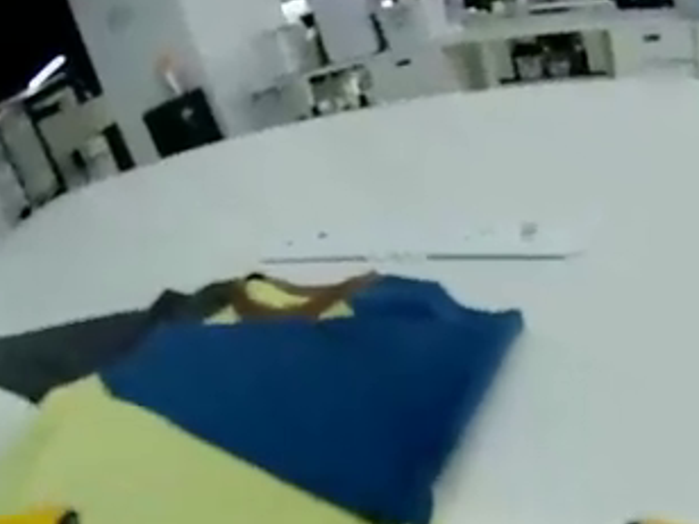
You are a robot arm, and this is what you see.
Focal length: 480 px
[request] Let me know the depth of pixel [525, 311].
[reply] Depth: 29.1 cm.
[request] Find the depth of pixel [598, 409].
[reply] Depth: 20.7 cm.
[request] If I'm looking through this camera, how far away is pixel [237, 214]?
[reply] 63.6 cm, roughly.
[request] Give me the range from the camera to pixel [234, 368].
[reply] That's 31.6 cm.
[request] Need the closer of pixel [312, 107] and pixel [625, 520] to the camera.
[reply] Pixel [625, 520], I think.
